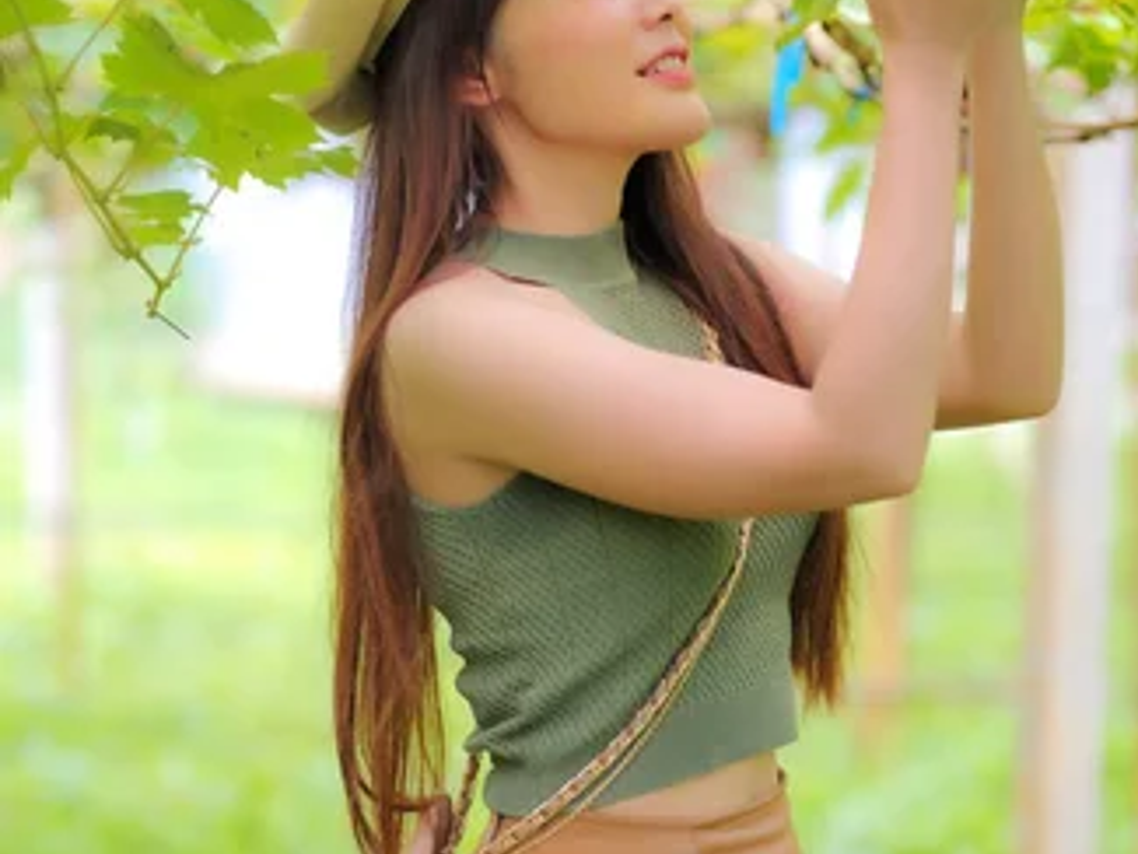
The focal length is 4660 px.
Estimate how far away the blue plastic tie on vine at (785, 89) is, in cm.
340.6
